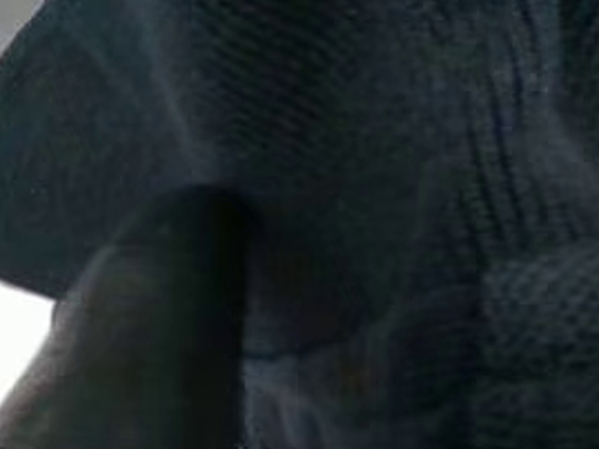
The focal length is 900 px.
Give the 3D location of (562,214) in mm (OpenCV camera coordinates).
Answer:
(18, -1, 62)

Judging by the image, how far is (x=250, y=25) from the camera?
0.073 meters

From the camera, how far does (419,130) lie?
0.217 ft

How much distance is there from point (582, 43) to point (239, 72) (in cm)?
2.8

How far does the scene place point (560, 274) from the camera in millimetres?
60

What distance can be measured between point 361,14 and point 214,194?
25 millimetres

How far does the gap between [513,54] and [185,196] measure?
0.034m

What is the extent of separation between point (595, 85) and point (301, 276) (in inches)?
1.35

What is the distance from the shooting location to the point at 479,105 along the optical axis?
6.3 centimetres

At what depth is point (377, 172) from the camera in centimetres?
7.2

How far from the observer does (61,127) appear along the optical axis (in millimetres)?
129

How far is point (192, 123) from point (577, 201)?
3.9 centimetres

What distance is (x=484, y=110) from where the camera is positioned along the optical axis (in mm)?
63

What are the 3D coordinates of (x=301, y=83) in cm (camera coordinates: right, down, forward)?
(0.0, -1.1, 7.4)

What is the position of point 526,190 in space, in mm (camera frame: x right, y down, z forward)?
(16, -2, 62)

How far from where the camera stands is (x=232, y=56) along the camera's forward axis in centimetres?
7.6

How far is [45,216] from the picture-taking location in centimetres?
13.9

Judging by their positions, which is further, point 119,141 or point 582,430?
point 119,141
